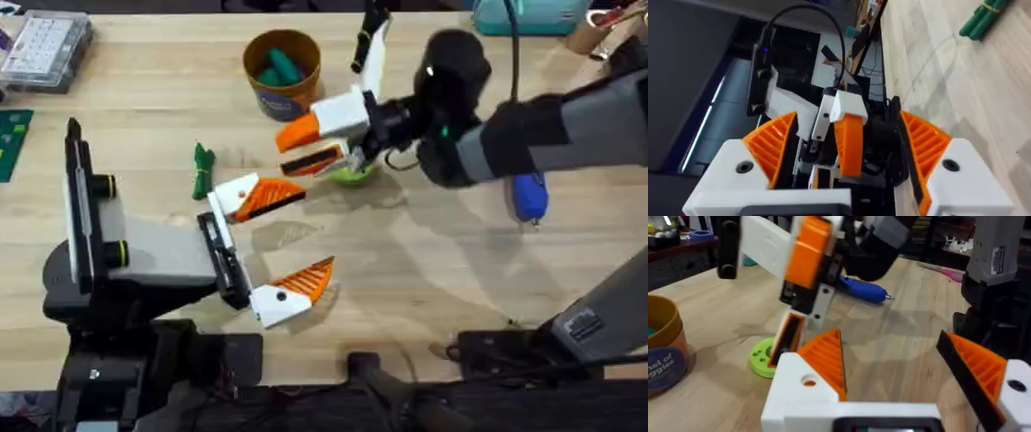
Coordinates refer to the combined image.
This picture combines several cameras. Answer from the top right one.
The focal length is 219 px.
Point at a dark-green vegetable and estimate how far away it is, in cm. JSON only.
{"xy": [983, 17], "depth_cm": 26.8}
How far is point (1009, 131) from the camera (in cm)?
22.4
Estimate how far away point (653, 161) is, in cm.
210.5
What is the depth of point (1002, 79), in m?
0.24
